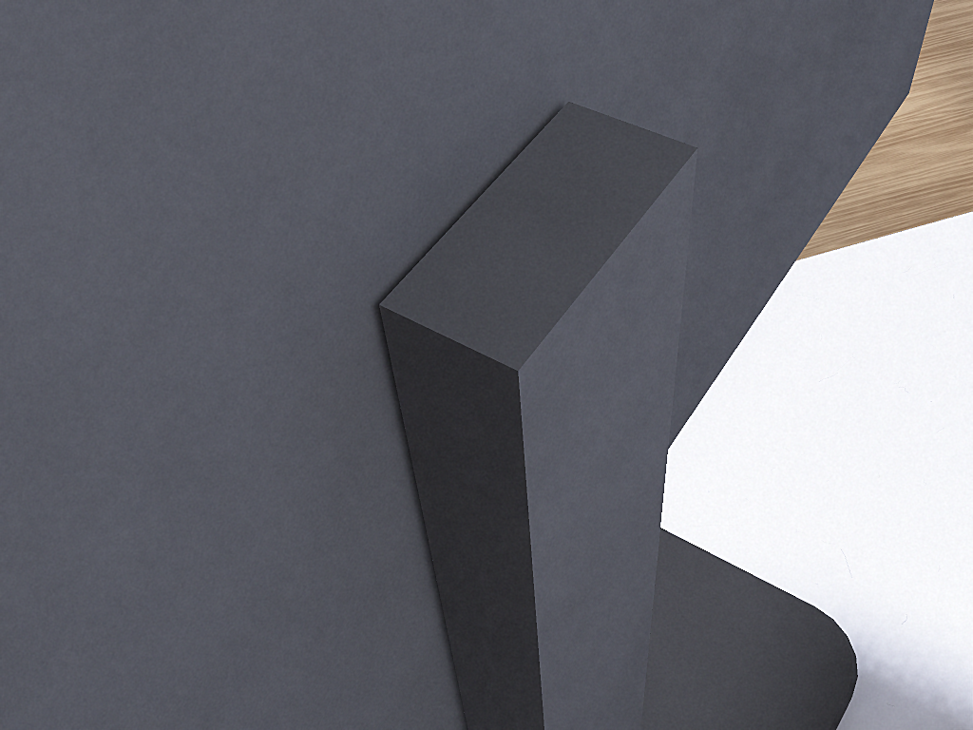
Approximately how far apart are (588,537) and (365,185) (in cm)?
10.1

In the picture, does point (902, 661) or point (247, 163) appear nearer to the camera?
point (247, 163)

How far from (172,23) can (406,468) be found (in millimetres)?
108

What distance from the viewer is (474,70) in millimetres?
172

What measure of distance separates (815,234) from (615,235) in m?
1.430

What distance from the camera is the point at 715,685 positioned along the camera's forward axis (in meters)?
0.413

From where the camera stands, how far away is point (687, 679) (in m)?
0.415

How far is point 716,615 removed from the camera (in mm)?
430

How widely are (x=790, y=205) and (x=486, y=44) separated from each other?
0.753ft

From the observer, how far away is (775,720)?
1.323ft

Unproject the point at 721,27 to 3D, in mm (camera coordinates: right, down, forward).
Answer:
(52, -75, 255)

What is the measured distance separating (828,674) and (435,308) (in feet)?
0.978

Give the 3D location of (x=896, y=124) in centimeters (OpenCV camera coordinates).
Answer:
(59.3, -34.9, 166.4)

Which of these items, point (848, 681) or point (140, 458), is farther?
point (848, 681)

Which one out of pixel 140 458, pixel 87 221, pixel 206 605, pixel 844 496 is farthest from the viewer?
pixel 844 496

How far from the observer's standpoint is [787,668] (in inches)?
16.33

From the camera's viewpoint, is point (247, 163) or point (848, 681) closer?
point (247, 163)

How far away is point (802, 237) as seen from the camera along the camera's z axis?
1.360 feet

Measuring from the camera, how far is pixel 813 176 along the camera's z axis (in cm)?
39.1

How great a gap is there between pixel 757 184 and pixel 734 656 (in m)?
0.180

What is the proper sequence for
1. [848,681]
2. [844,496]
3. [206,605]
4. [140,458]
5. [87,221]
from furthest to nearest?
[844,496] > [848,681] > [206,605] > [140,458] > [87,221]

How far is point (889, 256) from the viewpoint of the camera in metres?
0.551

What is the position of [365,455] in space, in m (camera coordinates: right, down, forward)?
(-0.020, 0.015, 0.193)
